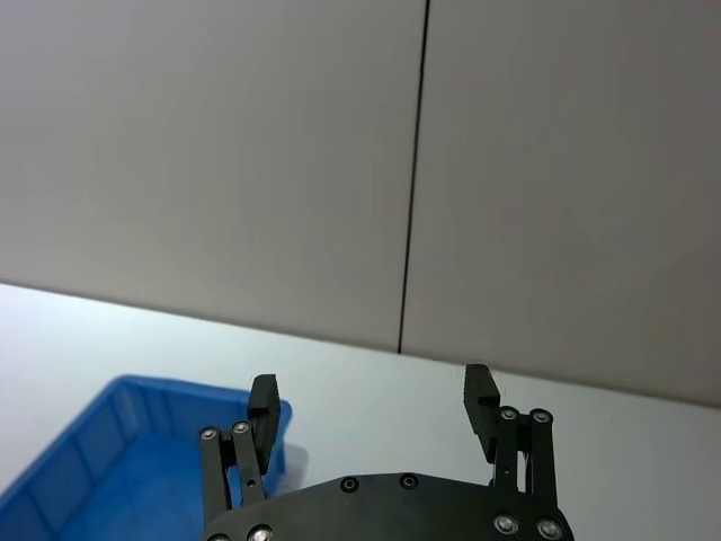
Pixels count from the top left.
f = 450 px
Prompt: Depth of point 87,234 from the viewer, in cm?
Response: 60.0

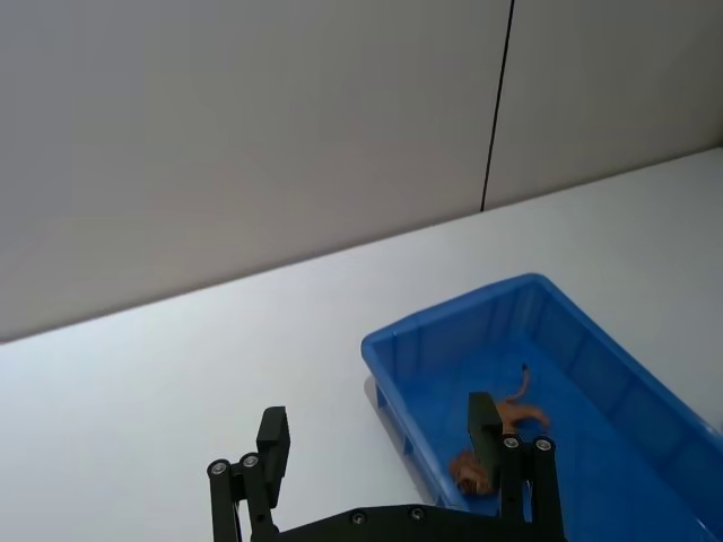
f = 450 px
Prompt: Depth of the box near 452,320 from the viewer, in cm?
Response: 35.7

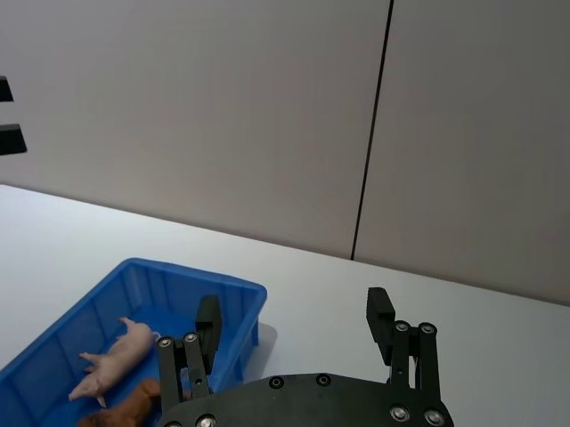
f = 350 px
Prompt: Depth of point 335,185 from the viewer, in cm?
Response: 49.5

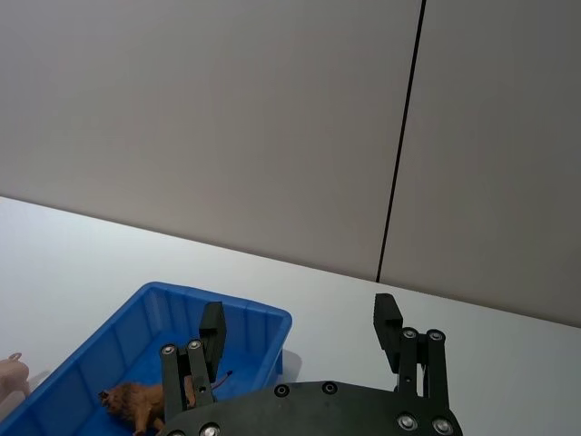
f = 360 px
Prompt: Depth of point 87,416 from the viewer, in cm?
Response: 33.1

